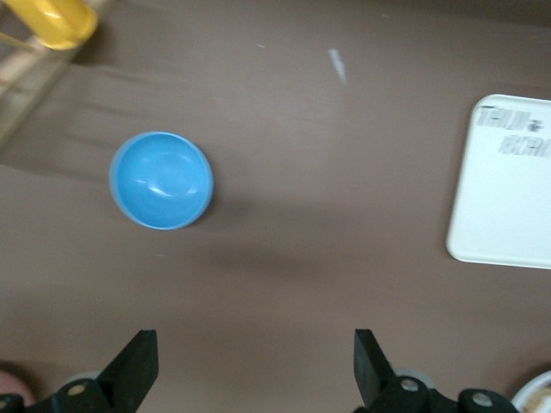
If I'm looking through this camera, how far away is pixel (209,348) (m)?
Roughly 0.559 metres.

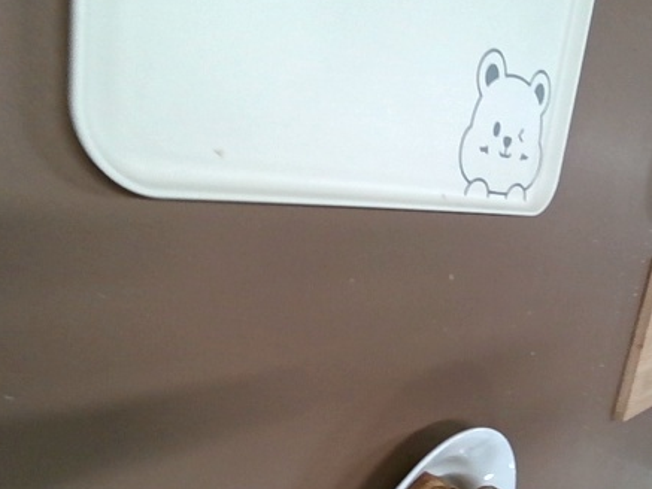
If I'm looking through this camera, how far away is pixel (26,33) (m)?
Roughly 0.220 metres.

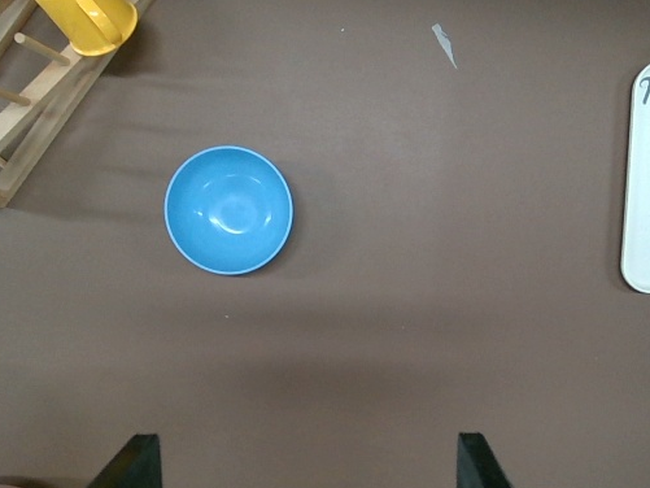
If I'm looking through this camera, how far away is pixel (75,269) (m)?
Roughly 0.594 metres.

